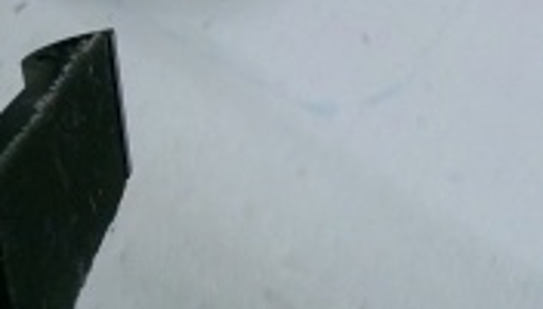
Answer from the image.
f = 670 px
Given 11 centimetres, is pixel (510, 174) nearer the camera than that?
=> no
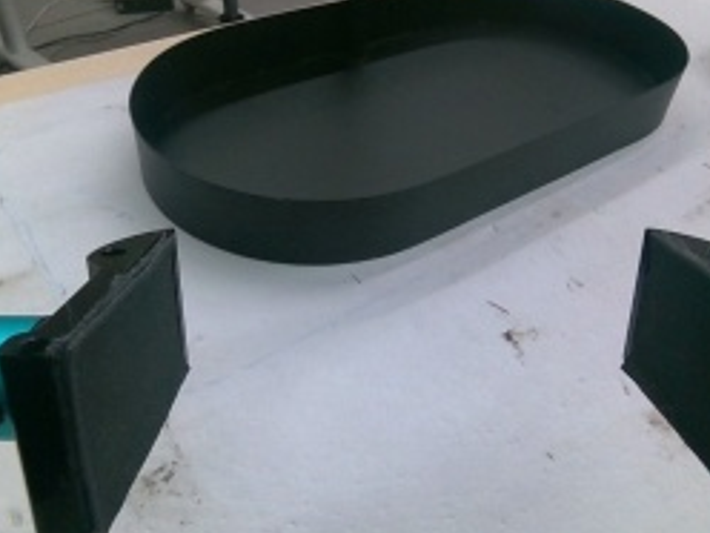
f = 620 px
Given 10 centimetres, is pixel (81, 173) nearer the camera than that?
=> no
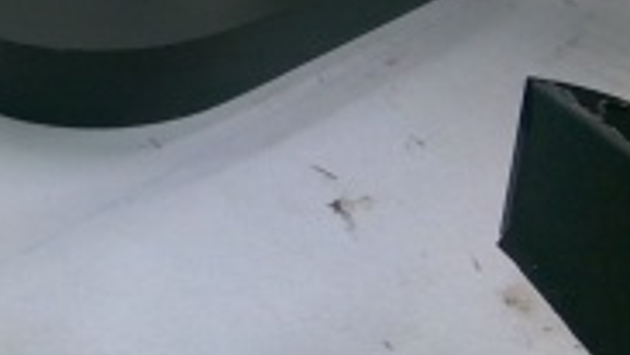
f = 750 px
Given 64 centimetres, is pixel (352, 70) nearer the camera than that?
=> yes
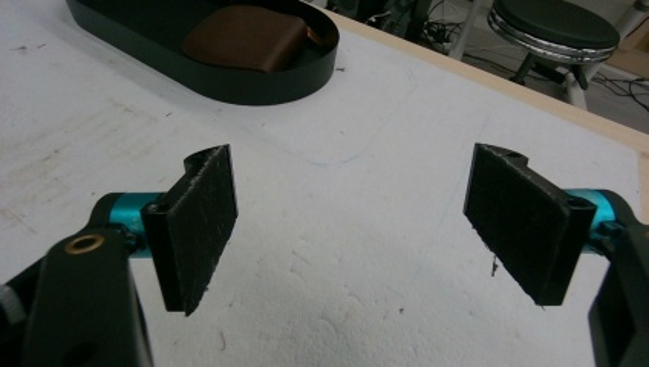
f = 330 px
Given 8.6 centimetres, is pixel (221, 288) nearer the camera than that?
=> no
